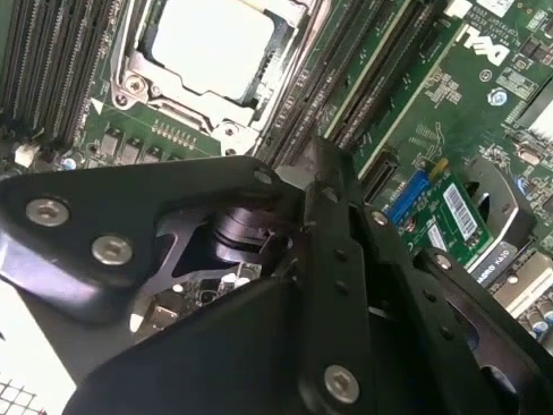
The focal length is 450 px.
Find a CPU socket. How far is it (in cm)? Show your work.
Position in the image: (226, 13)
Edges: (126, 13), (302, 57)
Apparent span = √((302 - 126)² + (57 - 13)²) = 181 px
Real span ≈ 7.5 cm
Distance from the camera = focal length × real span / apparent span = 450 × 7.5 / 181 = 18.6 cm
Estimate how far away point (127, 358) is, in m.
0.06
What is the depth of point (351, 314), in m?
0.08
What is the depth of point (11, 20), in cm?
19.0
